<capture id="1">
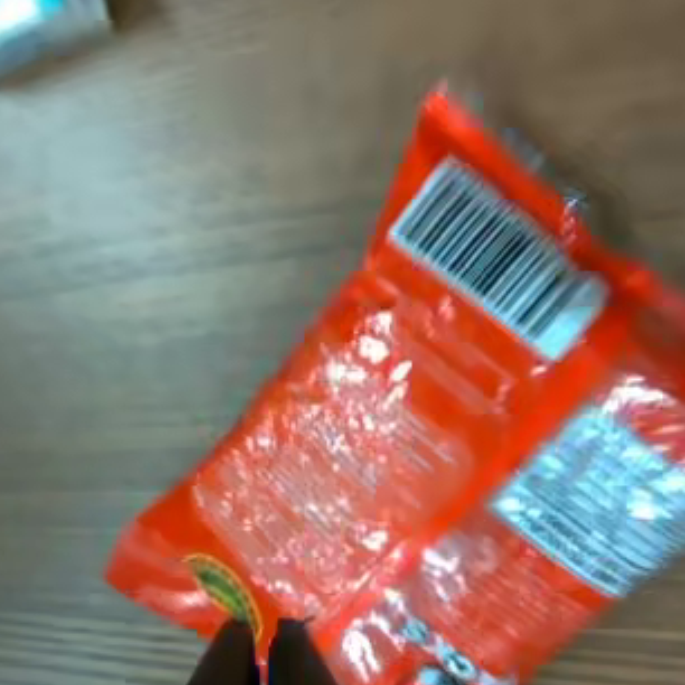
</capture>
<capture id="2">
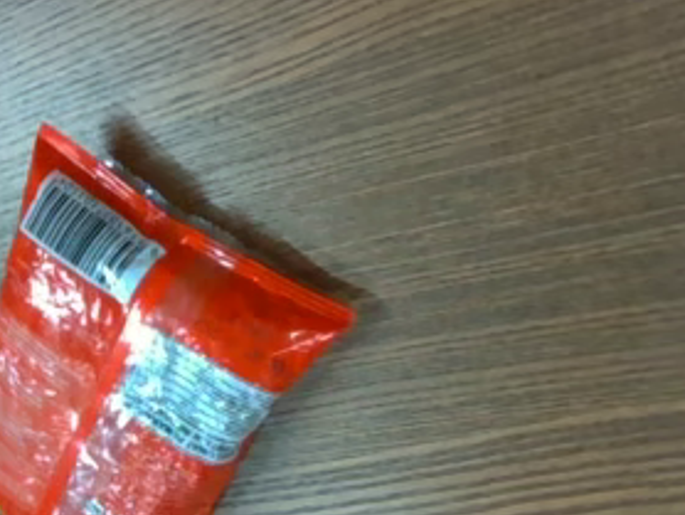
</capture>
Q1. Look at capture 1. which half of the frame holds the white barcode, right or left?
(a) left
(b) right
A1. b

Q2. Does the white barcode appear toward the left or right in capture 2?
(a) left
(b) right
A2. a

